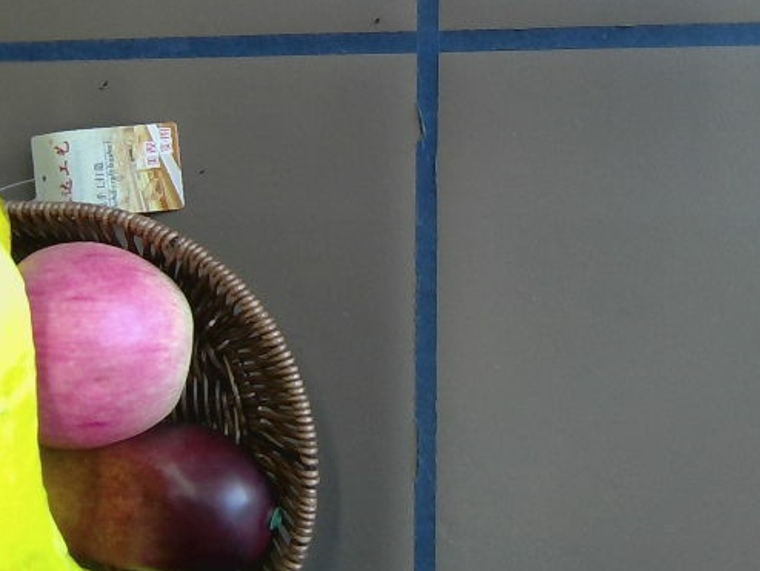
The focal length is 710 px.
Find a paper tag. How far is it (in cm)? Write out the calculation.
Position in the image: (125, 168)
Endpoints: (35, 177), (181, 165)
Span in pixels = √((181 − 35)² + (177 − 165)²) = 146 px
Actual span ≈ 7.1 cm
Distance = focal length × actual span / span in pixels = 710 × 7.1 / 146 = 34.5 cm
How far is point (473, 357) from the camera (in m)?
0.332
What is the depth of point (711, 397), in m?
0.320
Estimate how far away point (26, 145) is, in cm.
35.2
